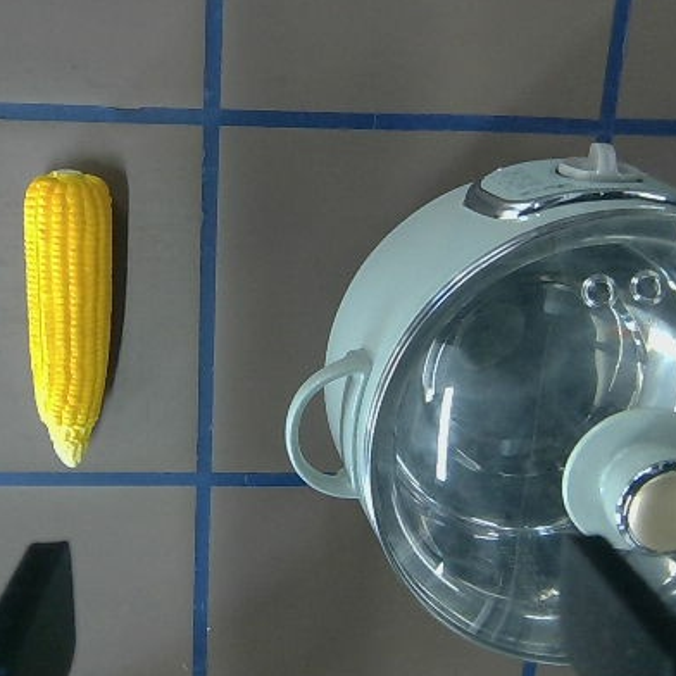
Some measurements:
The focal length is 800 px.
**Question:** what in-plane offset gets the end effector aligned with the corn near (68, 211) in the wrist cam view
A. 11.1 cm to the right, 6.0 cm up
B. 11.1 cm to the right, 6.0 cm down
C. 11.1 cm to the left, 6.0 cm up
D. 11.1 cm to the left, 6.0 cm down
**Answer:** C. 11.1 cm to the left, 6.0 cm up

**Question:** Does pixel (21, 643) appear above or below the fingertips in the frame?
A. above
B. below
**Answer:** B. below

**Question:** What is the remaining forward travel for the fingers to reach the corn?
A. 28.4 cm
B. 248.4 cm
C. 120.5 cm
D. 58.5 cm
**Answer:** A. 28.4 cm

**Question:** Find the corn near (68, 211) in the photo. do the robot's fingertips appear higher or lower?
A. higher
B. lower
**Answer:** B. lower

